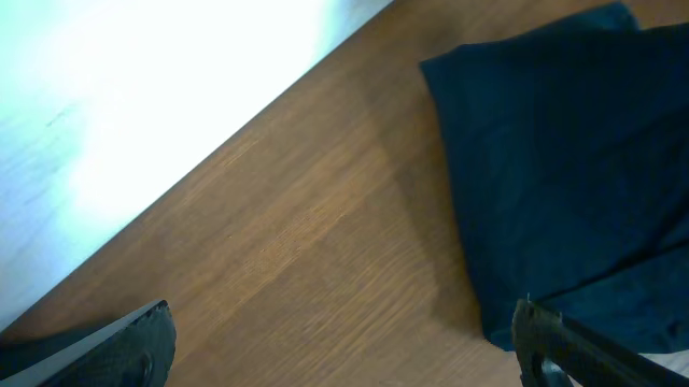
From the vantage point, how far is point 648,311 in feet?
0.92

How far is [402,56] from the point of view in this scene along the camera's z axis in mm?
372

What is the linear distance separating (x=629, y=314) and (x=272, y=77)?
0.38m

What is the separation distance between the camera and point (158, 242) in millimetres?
362

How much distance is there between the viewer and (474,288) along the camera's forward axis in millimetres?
310

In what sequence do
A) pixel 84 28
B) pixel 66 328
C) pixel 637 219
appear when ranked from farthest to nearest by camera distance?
pixel 66 328 → pixel 637 219 → pixel 84 28

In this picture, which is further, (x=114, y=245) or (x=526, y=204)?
(x=114, y=245)

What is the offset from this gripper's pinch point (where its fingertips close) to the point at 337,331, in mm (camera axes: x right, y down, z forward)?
(-7, 92, 223)

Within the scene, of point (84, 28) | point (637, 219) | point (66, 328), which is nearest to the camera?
point (84, 28)

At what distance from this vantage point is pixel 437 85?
0.34 metres

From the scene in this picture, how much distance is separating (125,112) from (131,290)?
19.0 centimetres

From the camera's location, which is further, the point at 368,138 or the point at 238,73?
the point at 368,138

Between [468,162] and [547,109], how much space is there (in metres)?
0.09

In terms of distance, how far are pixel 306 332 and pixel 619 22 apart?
1.389 feet

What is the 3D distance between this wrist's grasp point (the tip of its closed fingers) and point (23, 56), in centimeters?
23.6

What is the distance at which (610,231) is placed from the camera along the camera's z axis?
0.966ft

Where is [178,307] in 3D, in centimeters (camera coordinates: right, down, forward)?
(-16.6, 11.3, 34.4)

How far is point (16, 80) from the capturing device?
0.665ft

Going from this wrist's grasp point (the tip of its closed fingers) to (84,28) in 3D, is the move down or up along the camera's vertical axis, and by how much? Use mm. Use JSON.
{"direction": "up", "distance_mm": 133}

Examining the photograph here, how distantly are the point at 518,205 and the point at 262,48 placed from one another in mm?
268

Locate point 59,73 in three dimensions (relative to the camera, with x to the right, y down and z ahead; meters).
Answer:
(-0.178, -0.075, 0.216)

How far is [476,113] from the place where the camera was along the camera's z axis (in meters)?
0.33

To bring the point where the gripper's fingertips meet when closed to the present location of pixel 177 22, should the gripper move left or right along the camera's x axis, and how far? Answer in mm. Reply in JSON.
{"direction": "left", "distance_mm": 117}

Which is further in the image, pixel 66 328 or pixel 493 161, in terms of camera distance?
pixel 66 328

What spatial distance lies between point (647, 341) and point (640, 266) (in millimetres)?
60

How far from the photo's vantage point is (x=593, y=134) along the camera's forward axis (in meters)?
0.31

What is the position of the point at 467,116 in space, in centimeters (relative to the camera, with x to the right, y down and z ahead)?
(11.6, -7.4, 33.1)
